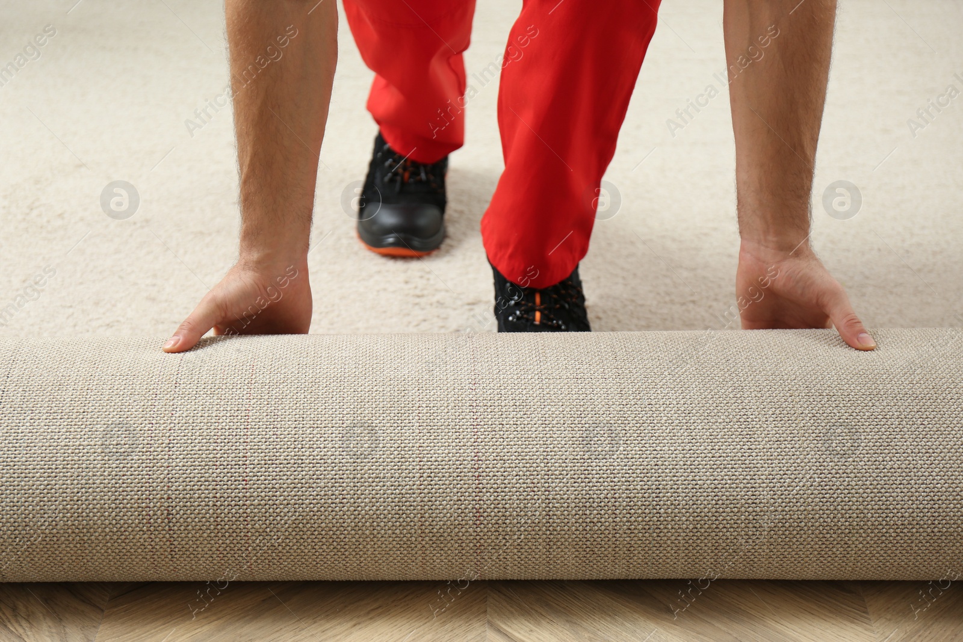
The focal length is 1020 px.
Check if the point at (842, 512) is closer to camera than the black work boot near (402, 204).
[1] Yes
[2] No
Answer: 1
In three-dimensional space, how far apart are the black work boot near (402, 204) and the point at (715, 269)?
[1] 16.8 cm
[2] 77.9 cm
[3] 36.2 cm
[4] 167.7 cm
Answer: 3
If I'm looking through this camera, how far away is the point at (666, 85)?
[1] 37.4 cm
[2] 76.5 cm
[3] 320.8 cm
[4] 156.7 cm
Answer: 4
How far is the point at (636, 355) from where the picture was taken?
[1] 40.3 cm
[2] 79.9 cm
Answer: 2
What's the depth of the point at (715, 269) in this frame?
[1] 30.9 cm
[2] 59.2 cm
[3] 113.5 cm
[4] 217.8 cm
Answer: 3
